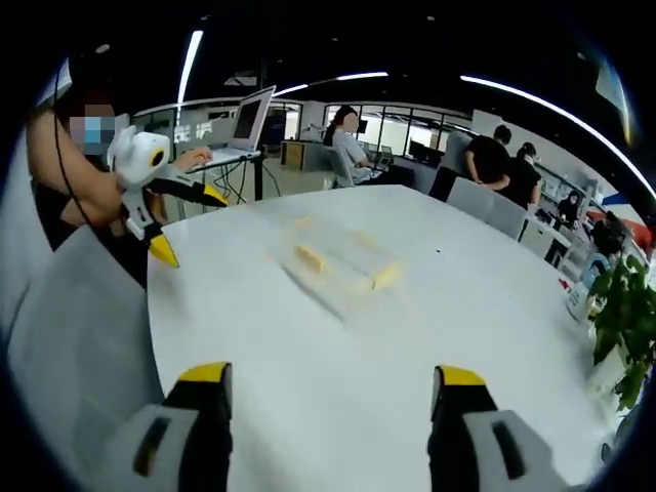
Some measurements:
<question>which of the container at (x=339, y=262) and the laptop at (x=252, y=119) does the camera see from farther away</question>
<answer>Ranking the container at (x=339, y=262) and the laptop at (x=252, y=119) by depth, the farther comes out as the laptop.</answer>
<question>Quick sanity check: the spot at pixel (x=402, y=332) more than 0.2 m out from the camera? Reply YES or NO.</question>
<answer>YES</answer>
